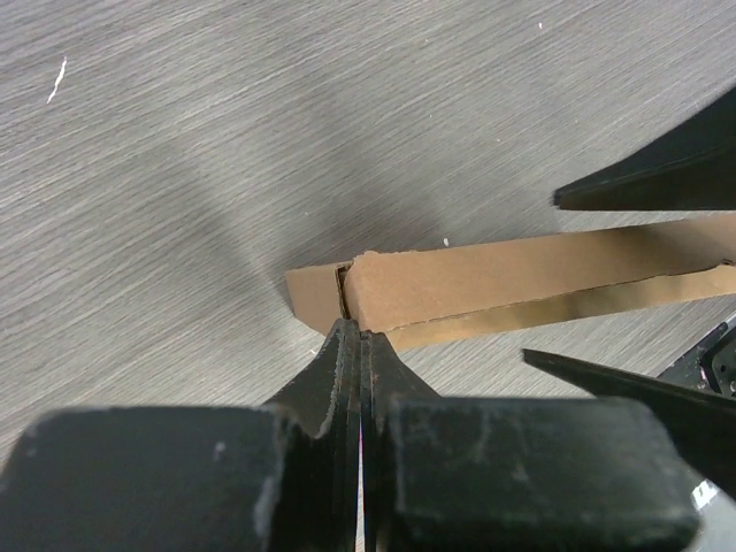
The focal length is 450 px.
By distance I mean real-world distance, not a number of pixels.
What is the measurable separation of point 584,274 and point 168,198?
0.705 feet

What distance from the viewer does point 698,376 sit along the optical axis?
38.3 centimetres

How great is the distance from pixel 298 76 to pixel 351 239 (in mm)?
103

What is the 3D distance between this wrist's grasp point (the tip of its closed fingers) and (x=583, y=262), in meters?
0.086

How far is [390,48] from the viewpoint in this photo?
0.945 feet

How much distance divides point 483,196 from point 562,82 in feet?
0.357

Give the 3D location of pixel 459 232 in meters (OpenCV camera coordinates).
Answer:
(0.061, -0.031, 0.308)

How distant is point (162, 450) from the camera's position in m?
0.032

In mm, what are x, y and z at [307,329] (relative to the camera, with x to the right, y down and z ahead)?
(-38, 31, 279)

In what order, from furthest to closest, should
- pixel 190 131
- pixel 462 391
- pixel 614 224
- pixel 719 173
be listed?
pixel 614 224, pixel 462 391, pixel 190 131, pixel 719 173

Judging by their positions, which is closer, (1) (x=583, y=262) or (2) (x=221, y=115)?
(1) (x=583, y=262)

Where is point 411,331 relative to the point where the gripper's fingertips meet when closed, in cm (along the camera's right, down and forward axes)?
(1.8, 0.0, 0.4)

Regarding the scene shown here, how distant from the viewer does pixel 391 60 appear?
0.946 ft

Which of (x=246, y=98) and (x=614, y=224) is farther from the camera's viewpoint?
(x=614, y=224)

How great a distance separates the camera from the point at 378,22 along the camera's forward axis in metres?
0.285

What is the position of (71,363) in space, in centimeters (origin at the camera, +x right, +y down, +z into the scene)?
(-16.0, 4.6, 24.1)

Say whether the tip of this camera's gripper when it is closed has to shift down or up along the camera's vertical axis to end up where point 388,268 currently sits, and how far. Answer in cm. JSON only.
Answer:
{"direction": "up", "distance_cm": 2.1}

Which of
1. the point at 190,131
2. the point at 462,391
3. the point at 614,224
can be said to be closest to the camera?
the point at 190,131

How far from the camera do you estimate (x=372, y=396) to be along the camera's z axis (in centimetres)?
8.5

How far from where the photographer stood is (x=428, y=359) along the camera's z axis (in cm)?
30.5

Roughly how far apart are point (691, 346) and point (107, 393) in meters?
0.439

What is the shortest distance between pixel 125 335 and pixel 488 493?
0.261m

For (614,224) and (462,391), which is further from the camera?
(614,224)

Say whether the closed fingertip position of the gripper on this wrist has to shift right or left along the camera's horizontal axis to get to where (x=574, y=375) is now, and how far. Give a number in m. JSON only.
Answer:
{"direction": "right", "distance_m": 0.079}

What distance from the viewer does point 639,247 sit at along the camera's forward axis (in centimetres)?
17.2

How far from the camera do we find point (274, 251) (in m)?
0.271

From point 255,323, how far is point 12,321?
0.406 feet
